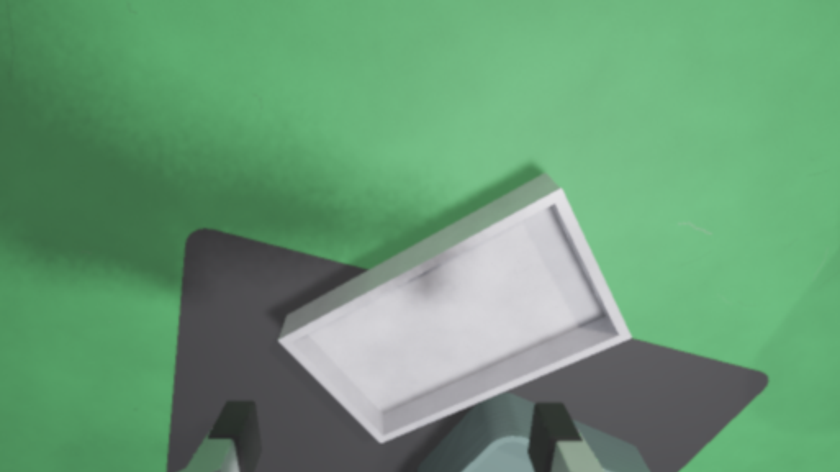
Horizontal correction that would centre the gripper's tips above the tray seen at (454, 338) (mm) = 30
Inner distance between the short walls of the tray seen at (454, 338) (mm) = 130
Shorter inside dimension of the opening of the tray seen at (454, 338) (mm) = 78
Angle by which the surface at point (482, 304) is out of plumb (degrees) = 90
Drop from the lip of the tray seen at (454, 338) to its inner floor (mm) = 14
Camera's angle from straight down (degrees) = 28
